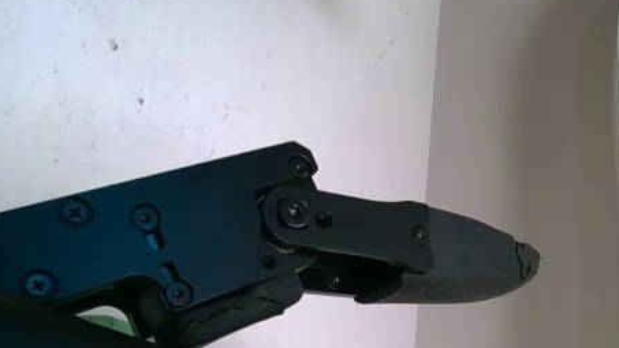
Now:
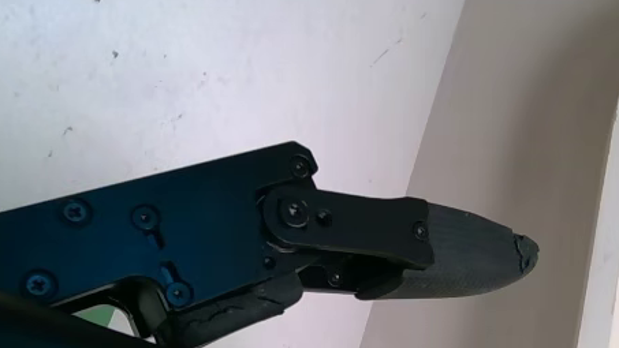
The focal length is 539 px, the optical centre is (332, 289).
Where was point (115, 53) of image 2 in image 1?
[141, 100]
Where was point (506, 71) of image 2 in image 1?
[495, 52]
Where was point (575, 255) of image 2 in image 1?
[611, 220]
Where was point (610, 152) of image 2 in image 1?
out of view
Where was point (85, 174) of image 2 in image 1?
hidden
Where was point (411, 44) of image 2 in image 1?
[400, 42]
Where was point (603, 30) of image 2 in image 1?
out of view
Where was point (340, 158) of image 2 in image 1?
[360, 169]
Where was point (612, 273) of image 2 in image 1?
out of view
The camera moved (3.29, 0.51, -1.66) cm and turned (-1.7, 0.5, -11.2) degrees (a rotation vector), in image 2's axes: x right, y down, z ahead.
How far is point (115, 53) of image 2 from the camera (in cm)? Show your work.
Same point in image 1: (141, 100)
Lens distortion: small
With the camera's turn undone = (141, 100) rotated by (1.7, -0.5, 11.2) degrees = (176, 47)
Parallax in x = 176 - 115 = 61 px
Pixels from centre = 176 - 332 = -156 px
Depth = (focal length * move right - pixels from centre * move ahead) / parallax = (539 * 3.29 - (-156) * (-1.66)) / 61 = (1773.31 - 258.96) / 61 = 1514.35 / 61 = 24.8 cm
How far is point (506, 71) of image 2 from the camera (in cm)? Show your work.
Same point in image 1: (495, 52)
Lens distortion: small
With the camera's turn undone = (495, 52) rotated by (1.7, -0.5, 11.2) degrees = (537, 70)
Parallax in x = 537 - 506 = 31 px
Pixels from centre = 537 - 332 = 205 px
Depth = (focal length * move right - pixels from centre * move ahead) / parallax = (539 * 3.29 - 205 * (-1.66)) / 31 = (1773.31 - (-340.3)) / 31 = 2113.61 / 31 = 68.2 cm
